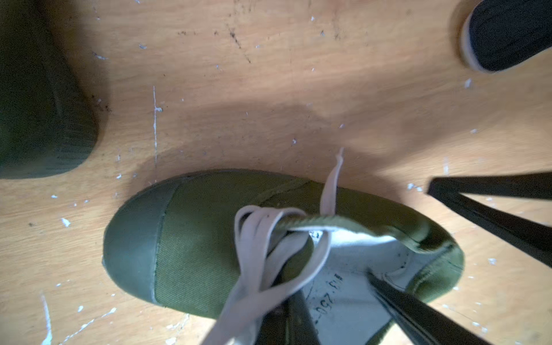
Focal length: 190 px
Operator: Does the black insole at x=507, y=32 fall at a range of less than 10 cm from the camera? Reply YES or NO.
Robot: NO
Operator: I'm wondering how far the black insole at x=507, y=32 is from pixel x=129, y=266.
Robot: About 35.7 cm
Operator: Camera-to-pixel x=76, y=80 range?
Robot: About 14.2 cm
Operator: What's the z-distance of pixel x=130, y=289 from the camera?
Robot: About 13.0 cm
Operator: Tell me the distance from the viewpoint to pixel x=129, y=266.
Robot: About 12.5 cm
